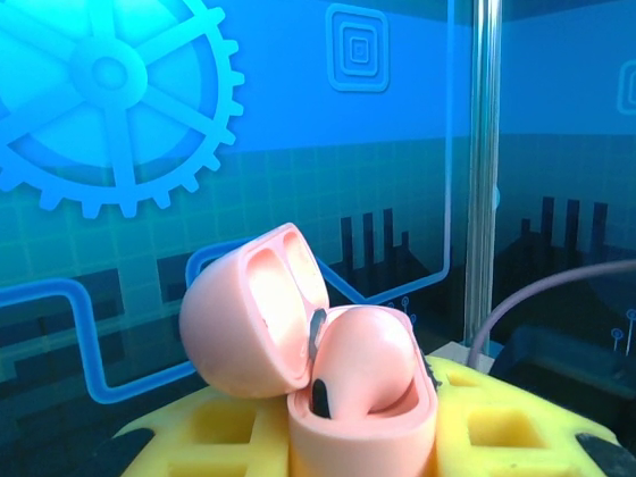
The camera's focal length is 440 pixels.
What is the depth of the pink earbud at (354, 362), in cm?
6.6
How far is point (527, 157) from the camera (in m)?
0.77
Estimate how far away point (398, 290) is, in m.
0.76
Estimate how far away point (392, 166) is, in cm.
70.7
